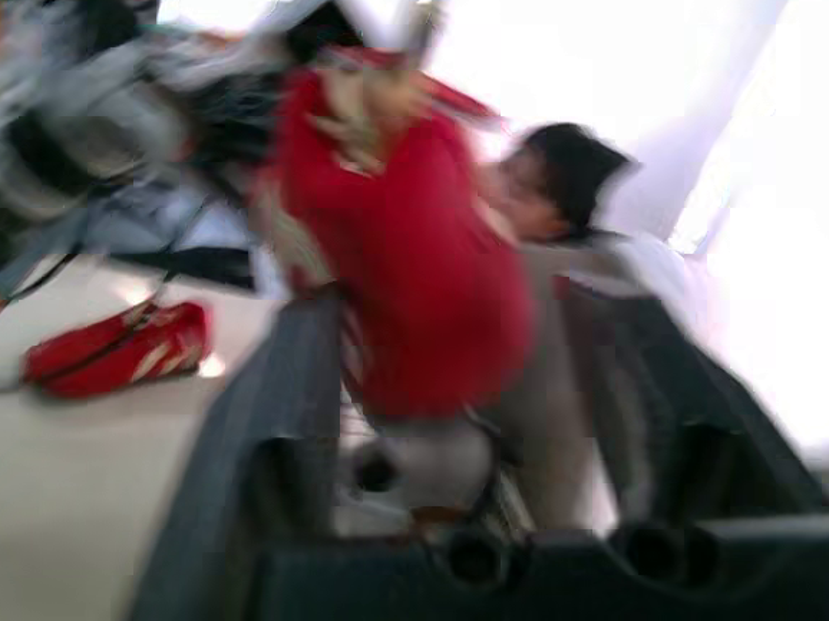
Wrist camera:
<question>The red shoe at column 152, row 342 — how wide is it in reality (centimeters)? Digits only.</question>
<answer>6.3</answer>
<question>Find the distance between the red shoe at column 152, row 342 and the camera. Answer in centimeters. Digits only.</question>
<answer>50.7</answer>
